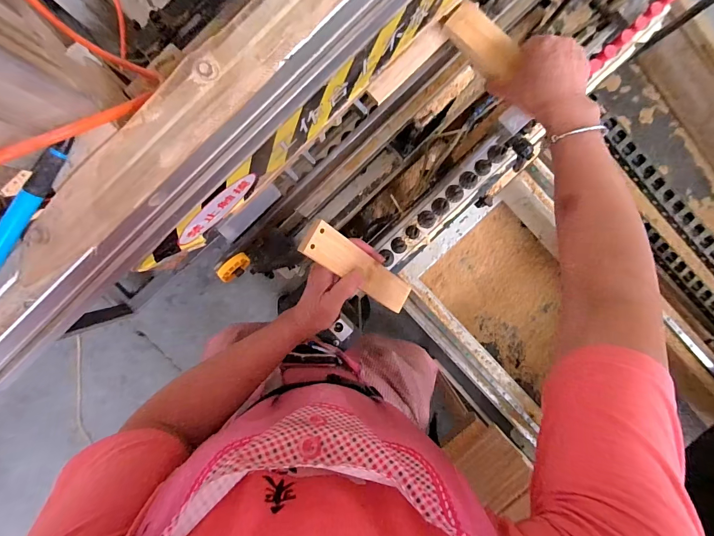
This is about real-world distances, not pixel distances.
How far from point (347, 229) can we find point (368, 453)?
86.0 centimetres

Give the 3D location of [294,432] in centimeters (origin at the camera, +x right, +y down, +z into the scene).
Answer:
(-4.7, 12.2, 26.1)

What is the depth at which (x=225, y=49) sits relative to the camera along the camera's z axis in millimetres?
231

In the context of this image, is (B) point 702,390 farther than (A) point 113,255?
Yes

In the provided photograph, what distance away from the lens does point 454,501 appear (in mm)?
252

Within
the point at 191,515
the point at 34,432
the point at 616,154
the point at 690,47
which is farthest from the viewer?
the point at 34,432

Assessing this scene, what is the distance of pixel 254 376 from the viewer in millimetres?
423

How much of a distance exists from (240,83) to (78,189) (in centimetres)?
13.1

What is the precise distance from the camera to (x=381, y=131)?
617 millimetres

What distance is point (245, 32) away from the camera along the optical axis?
0.757ft

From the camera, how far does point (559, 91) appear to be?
1.192 ft

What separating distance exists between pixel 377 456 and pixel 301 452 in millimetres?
56

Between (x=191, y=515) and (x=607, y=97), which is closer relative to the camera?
(x=191, y=515)

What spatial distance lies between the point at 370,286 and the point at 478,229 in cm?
107.5

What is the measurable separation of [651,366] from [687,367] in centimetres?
131.3

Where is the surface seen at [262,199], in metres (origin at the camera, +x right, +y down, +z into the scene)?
(-0.131, -0.095, 0.489)

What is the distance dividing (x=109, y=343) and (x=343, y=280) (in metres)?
1.369

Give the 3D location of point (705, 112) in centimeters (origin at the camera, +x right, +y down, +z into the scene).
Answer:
(125.2, -55.6, 126.0)

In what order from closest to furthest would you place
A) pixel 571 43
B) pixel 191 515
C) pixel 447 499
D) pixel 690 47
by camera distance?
pixel 191 515
pixel 447 499
pixel 571 43
pixel 690 47

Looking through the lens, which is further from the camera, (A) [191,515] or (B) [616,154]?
(B) [616,154]

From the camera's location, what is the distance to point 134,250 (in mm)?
296

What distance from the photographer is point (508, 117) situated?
0.458 m

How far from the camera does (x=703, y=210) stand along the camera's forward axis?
140.0cm
